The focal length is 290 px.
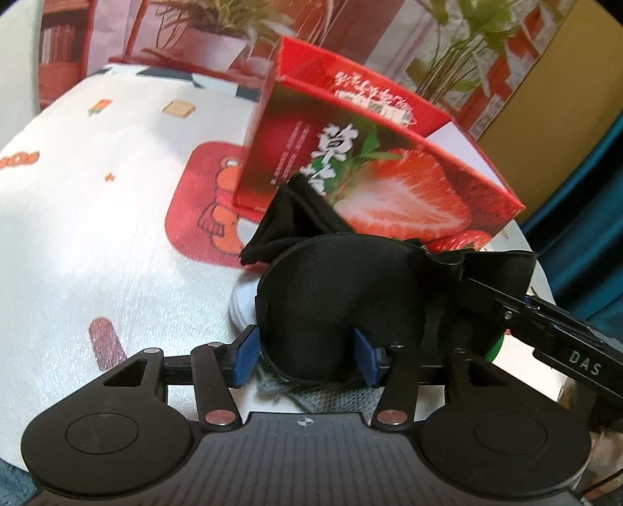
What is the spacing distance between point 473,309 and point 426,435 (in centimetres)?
11.4

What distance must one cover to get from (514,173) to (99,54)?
1.130 metres

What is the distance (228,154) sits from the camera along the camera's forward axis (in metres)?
0.305

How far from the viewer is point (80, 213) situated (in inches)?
7.35

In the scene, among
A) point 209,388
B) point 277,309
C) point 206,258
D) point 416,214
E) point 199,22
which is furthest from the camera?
point 199,22

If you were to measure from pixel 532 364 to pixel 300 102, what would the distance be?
1.376 ft

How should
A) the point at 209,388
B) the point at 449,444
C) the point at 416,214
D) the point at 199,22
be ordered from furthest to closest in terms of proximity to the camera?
1. the point at 199,22
2. the point at 416,214
3. the point at 209,388
4. the point at 449,444

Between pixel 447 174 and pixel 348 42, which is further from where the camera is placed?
pixel 348 42

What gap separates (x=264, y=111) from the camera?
0.188 meters

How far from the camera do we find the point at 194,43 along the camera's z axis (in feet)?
1.507

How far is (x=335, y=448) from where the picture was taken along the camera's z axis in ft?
0.167

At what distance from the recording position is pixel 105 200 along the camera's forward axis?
0.669 ft

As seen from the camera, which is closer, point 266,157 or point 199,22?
point 266,157

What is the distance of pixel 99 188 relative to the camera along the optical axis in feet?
0.682

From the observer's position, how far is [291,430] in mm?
57

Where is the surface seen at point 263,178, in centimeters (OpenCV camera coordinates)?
(-3.6, -7.0, 23.6)

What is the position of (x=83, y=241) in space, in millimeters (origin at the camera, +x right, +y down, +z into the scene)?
(-169, -17, 175)

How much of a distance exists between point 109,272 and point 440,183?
0.283m

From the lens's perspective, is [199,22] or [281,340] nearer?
[281,340]

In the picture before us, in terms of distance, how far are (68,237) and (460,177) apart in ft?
1.106

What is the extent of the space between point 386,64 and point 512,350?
606 mm

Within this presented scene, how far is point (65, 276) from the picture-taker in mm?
154

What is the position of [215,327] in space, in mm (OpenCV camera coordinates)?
(-61, 42, 185)
